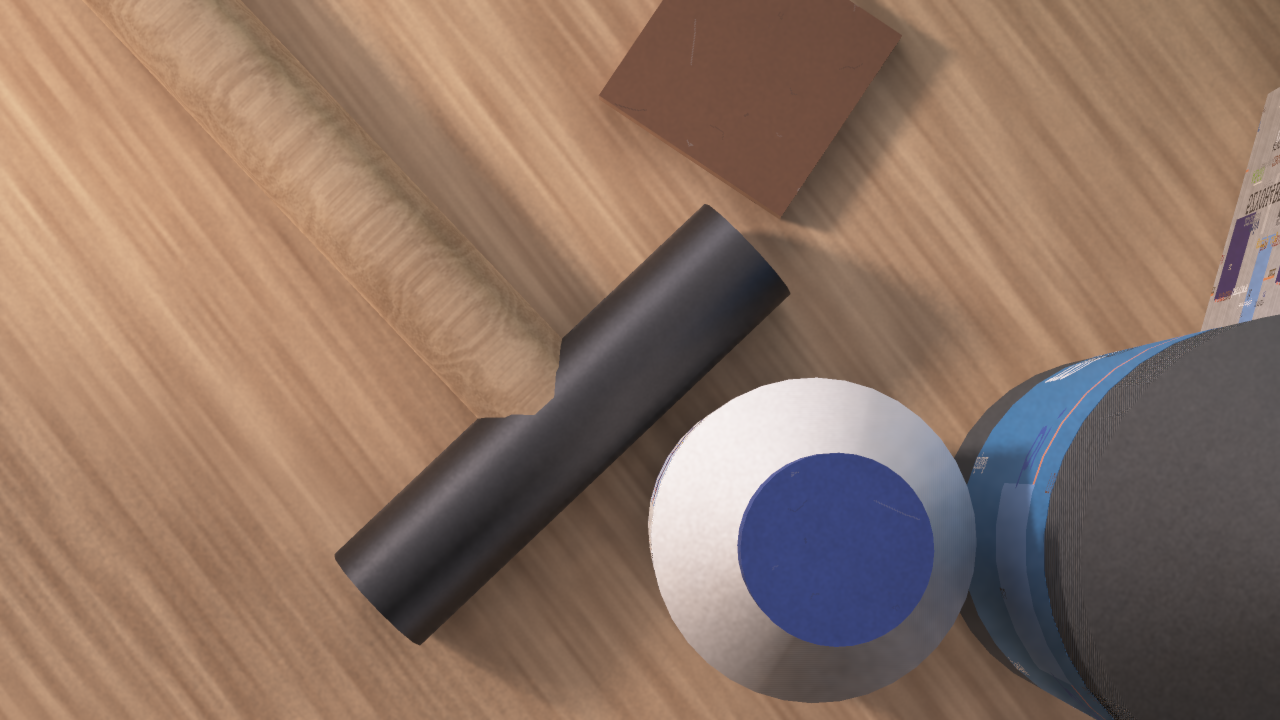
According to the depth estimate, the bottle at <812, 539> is 40.9 centimeters from the camera.
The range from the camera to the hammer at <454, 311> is 55.8 centimeters.
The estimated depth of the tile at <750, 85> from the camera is 57.9 centimeters.
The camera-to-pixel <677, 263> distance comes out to 56.0 centimeters.
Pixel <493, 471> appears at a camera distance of 55.6 centimeters.
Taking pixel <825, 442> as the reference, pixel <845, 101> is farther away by 14.3 centimeters.
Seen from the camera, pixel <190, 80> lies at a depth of 56.2 centimeters.
